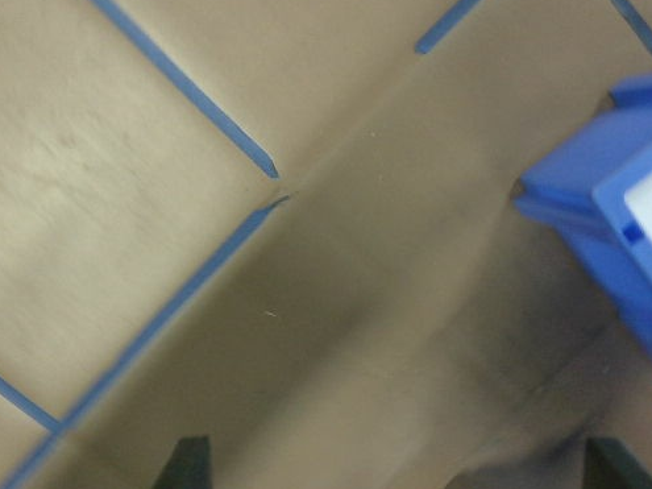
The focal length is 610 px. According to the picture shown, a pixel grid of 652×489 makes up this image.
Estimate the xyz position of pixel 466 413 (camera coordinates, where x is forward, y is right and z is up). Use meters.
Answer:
(0.446, 0.104, -0.125)

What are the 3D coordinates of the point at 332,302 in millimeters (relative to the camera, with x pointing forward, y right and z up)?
(426, 5, -41)

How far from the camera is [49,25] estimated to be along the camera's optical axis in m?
0.384

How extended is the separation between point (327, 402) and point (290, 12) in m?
0.267

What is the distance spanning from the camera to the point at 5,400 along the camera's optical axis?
0.426 meters

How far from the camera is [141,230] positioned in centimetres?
41.0

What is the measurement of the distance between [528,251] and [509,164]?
6.3 cm

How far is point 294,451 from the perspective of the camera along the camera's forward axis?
1.457 feet

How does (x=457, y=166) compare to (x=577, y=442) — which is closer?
(x=457, y=166)

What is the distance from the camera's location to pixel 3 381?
1.389ft

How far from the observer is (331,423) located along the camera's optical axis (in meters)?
0.442

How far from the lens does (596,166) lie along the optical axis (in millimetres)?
343

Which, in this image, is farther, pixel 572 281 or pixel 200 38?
pixel 572 281

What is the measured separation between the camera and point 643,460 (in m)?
0.460

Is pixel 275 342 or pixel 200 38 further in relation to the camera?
pixel 275 342

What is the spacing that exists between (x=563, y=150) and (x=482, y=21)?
100 mm

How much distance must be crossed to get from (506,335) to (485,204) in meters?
0.097

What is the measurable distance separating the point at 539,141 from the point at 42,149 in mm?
328

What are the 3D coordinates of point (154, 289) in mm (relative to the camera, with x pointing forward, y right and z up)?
(418, -117, -31)

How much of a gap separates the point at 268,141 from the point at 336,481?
253 millimetres

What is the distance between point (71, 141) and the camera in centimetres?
39.7
